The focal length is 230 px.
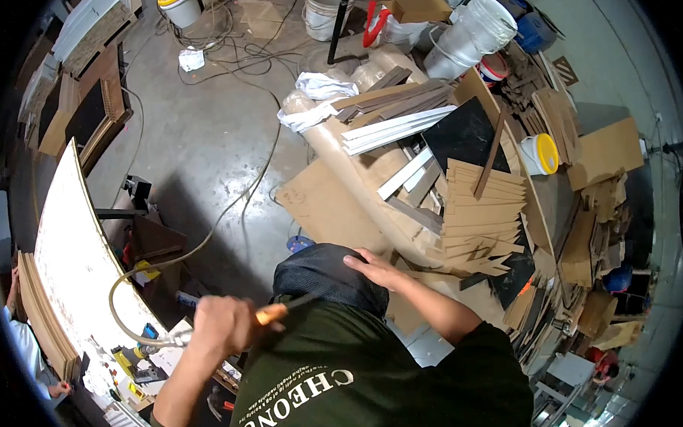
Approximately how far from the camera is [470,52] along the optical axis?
0.957 metres

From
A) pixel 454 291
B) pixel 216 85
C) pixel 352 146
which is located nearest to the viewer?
pixel 352 146

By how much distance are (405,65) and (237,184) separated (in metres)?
1.175

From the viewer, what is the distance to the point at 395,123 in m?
0.884

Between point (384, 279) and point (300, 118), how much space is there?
849mm

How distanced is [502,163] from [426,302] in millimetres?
902

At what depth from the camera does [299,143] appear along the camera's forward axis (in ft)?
4.073

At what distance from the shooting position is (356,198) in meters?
1.133

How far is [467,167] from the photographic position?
2.797ft

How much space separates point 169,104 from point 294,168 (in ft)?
3.616

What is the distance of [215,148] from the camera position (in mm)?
1231

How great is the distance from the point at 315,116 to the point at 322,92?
11.5 cm

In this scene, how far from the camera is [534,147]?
3.965ft

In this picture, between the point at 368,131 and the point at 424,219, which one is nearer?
the point at 368,131

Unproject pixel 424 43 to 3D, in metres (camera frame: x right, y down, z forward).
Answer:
(0.572, -1.174, 1.215)

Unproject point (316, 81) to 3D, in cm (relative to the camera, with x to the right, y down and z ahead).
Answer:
(-10.9, -57.0, 88.5)

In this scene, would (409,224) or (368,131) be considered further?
(409,224)

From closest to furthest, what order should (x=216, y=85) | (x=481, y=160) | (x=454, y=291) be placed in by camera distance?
(x=481, y=160) → (x=454, y=291) → (x=216, y=85)

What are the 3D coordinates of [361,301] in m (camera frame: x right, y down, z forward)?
(0.037, 0.163, 0.410)

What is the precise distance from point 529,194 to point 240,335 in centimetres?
139.3

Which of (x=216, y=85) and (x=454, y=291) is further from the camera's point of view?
(x=216, y=85)

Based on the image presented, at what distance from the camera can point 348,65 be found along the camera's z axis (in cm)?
123.8

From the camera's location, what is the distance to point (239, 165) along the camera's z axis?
1.236 metres
